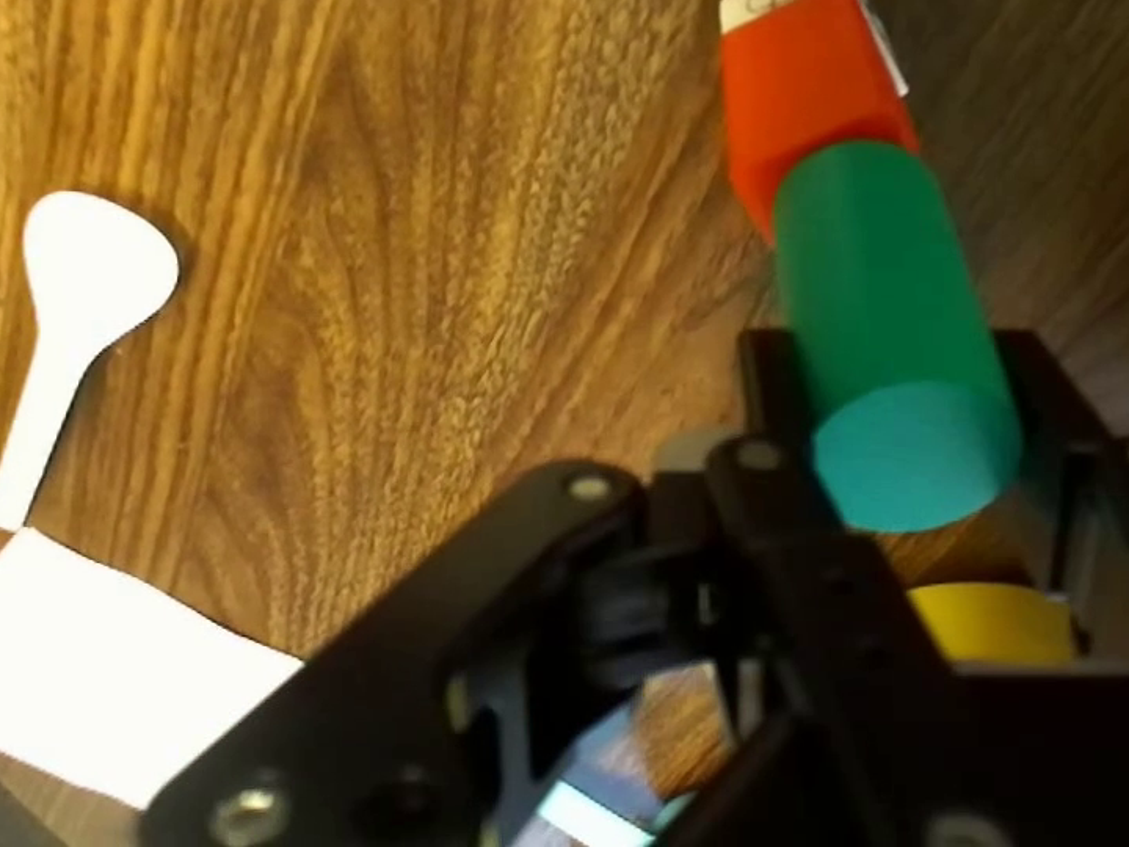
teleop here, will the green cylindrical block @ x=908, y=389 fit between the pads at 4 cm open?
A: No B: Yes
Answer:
B
